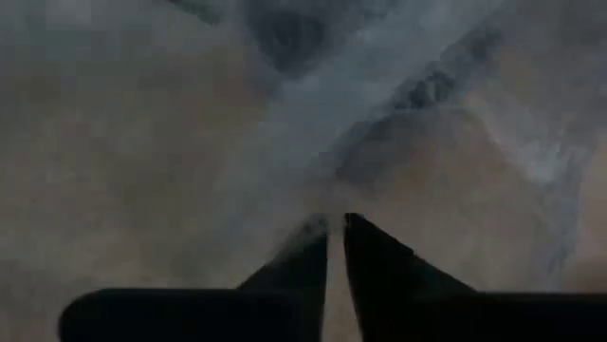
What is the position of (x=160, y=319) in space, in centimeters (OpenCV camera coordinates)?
(-1.6, 1.7, 3.5)

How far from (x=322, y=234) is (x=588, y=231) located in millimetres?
187

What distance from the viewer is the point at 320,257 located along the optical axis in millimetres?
73

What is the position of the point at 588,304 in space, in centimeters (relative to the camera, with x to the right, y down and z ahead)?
(3.2, 1.5, 3.4)

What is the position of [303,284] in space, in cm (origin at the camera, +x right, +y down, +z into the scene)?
(0.0, 2.2, 6.0)

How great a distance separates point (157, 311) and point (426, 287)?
0.046 m

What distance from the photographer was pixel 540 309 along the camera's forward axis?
34 millimetres

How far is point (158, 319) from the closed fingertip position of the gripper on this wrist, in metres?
0.079

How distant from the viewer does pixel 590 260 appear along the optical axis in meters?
0.173

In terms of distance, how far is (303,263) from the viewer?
67mm

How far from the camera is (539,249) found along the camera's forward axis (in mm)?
173

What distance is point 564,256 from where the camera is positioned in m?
0.172

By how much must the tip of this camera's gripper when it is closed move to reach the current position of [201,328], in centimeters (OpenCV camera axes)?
(-2.2, 0.0, -7.4)

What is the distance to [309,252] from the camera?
73 mm

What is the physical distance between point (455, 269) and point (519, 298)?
148 millimetres

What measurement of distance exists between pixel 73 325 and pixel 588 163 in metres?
0.258

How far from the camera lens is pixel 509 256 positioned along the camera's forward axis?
170 mm

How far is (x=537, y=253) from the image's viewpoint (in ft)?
0.566

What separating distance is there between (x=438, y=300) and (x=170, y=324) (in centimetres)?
3.6
